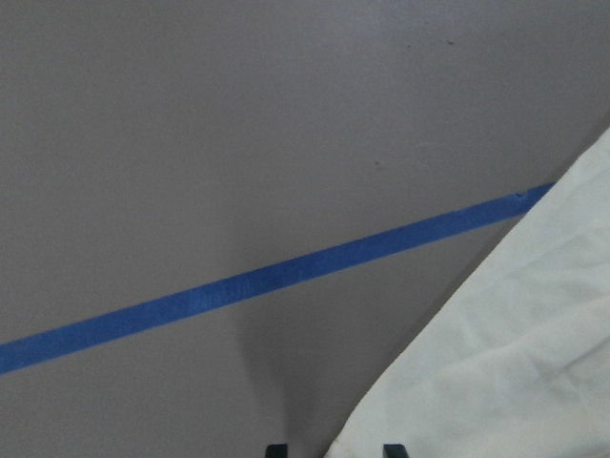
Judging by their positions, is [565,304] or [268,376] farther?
[565,304]

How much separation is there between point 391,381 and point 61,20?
0.639 ft

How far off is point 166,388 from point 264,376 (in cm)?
3.6

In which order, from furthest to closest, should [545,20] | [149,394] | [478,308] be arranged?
[545,20] > [478,308] > [149,394]

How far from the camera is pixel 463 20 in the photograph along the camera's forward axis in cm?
21.0

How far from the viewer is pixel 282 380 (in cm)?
17.1

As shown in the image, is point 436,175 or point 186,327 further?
point 436,175

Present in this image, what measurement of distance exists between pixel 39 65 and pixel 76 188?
0.170ft

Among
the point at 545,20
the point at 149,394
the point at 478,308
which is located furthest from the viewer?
the point at 545,20

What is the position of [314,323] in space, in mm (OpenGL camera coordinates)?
(3, -37, -176)

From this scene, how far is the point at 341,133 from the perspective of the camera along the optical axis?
7.49 inches

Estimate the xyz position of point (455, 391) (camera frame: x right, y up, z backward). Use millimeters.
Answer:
(60, -64, -178)

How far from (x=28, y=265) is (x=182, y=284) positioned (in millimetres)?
55

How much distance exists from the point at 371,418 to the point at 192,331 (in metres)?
0.076

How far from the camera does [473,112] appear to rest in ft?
0.666

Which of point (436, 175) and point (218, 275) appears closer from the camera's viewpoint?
point (218, 275)

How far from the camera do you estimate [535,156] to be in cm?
20.5

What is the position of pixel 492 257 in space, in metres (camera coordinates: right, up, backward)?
(0.080, -0.011, -0.191)

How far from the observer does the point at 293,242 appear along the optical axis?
179 mm

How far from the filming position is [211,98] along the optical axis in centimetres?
18.3

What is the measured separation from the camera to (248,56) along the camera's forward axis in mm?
188

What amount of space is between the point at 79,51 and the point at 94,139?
0.037 meters

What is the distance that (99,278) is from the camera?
165 millimetres
